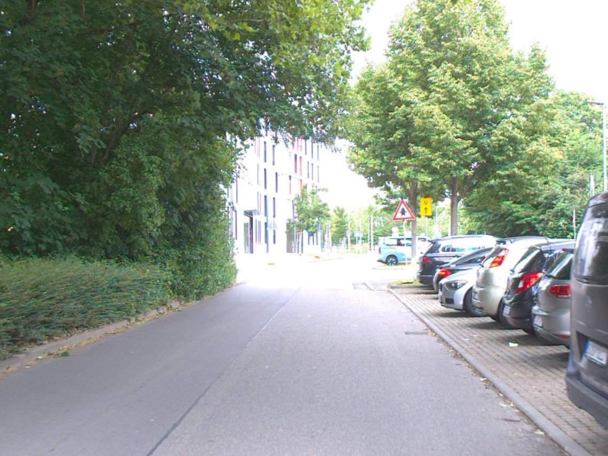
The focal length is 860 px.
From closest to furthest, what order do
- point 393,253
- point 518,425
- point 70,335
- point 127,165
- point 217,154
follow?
1. point 518,425
2. point 70,335
3. point 127,165
4. point 217,154
5. point 393,253

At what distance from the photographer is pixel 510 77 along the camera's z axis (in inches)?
1168

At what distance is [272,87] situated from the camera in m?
19.5

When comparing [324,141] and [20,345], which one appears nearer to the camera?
[20,345]

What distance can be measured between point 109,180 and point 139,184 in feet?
1.80

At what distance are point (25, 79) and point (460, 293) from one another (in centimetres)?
919

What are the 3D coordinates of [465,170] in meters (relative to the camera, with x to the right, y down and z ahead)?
(5.46, -1.83, 28.89)

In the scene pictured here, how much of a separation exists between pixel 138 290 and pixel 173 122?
324cm

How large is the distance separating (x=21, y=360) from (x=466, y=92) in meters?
20.8

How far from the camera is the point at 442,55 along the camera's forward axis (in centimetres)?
3022

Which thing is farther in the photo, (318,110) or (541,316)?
(318,110)

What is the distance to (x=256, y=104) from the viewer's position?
18.5 metres

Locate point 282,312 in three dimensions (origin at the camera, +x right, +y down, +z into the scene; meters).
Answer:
(-0.48, 1.79, 19.26)

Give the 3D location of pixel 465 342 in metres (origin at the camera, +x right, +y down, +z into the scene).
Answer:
(2.46, 1.67, 13.01)

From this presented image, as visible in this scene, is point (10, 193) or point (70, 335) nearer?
point (70, 335)

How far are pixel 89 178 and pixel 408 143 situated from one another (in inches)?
655

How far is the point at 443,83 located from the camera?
28.5 meters

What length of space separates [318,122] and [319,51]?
1502 millimetres

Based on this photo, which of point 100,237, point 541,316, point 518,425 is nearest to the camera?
point 518,425

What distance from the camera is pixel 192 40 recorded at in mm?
17853

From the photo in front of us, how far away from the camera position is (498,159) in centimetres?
2967

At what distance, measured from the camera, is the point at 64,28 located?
49.5 ft

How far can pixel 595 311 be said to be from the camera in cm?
604
